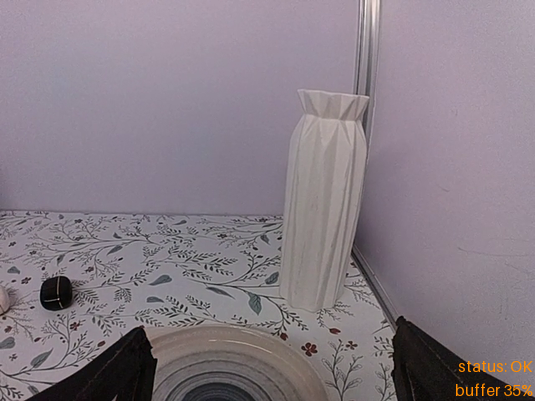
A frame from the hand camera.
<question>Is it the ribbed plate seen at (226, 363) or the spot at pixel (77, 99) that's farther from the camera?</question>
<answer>The spot at pixel (77, 99)</answer>
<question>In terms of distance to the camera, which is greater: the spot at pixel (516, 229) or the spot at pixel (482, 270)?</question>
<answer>The spot at pixel (482, 270)</answer>
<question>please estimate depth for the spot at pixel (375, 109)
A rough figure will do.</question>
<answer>Around 453 millimeters</answer>
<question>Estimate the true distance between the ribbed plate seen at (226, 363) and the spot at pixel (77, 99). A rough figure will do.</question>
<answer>Around 507 millimeters</answer>
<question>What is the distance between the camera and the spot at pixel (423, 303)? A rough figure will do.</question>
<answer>Around 301 millimeters</answer>
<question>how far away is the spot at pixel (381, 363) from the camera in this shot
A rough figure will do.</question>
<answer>Around 237 millimeters</answer>
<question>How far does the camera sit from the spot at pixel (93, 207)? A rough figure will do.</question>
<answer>Around 512 millimeters</answer>
